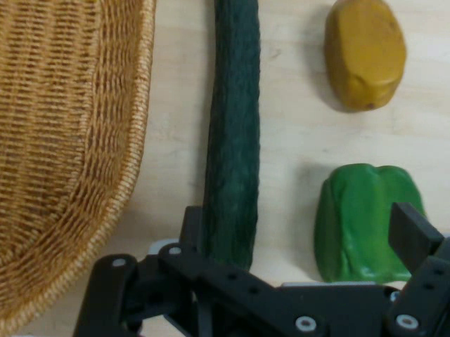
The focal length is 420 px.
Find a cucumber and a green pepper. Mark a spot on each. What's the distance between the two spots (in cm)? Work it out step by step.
Cucumber: pixel (232, 161), depth ≈ 27.1 cm
Green pepper: pixel (365, 221), depth ≈ 24.9 cm
Gap across the image ≈ 8.5 cm
Depth gap = 27.1 − 24.9 = 2.2 cm
Straight-line distance = √(gap across the image² + depth gap²) = √(8.5² + 2.2²) = 8.8 cm
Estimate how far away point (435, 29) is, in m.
0.356
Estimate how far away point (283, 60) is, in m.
0.332
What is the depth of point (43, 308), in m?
0.196
